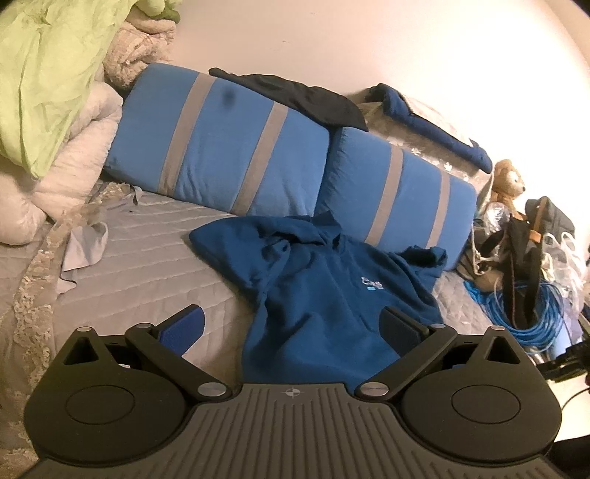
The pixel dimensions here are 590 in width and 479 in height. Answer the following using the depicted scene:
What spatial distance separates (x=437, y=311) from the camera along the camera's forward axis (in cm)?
55.0

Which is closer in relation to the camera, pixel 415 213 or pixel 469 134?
pixel 415 213

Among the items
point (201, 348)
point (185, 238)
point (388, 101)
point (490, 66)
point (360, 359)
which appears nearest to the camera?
point (201, 348)

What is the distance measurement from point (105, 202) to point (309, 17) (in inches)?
34.98

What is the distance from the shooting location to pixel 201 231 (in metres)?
0.491

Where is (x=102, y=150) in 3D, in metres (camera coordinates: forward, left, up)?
(0.432, 0.384, 0.193)

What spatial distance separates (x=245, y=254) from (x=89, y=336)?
41.1 centimetres

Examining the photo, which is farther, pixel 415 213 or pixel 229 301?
pixel 415 213

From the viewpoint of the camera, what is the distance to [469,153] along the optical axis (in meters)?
0.773

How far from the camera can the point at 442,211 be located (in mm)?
764

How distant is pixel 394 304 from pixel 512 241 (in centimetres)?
61.2

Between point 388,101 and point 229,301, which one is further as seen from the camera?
point 388,101

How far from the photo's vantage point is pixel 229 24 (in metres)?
0.700

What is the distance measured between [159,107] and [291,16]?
2.023 ft

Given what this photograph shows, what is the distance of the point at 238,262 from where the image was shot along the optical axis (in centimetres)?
45.2

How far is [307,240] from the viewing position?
23.17 inches

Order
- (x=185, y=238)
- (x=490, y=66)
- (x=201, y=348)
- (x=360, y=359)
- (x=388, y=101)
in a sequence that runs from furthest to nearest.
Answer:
1. (x=490, y=66)
2. (x=388, y=101)
3. (x=185, y=238)
4. (x=360, y=359)
5. (x=201, y=348)

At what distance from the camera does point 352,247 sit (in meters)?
0.695

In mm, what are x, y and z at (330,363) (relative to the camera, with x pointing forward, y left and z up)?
(317, -47, -145)

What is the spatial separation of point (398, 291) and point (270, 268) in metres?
0.318

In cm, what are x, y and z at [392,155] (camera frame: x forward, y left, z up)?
(70.9, -28.3, 25.7)

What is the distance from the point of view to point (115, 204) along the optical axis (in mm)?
458

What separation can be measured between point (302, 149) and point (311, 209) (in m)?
0.155
